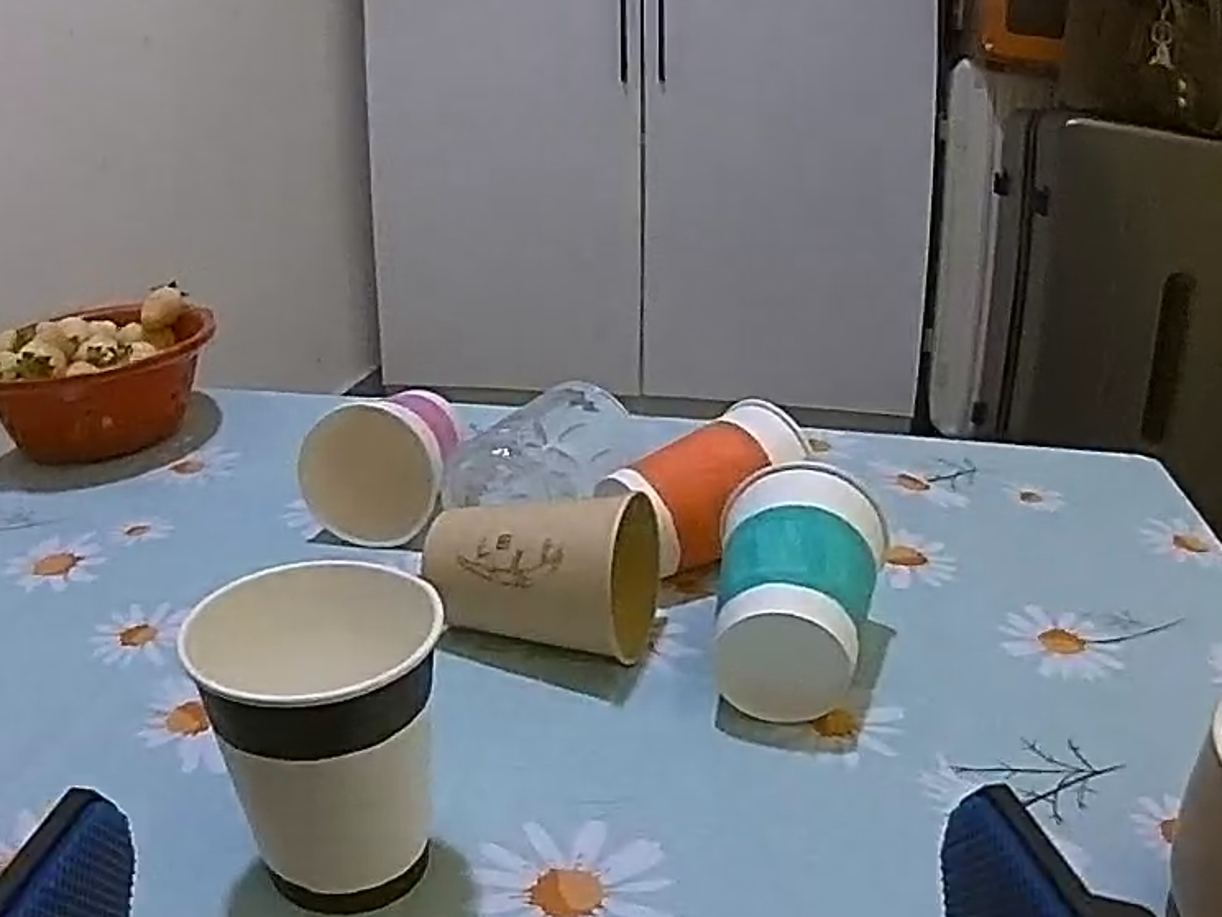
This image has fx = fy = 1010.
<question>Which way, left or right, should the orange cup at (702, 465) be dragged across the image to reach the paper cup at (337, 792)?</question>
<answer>left</answer>
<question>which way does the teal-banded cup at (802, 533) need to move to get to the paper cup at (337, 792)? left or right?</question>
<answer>left</answer>
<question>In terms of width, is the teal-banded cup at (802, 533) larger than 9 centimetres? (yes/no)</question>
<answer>no</answer>
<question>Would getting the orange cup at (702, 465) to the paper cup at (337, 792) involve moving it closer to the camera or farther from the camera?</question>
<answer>closer</answer>
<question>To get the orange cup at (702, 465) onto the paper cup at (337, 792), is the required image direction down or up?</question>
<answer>down</answer>
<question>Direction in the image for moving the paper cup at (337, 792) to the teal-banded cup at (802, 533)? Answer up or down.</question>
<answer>up</answer>
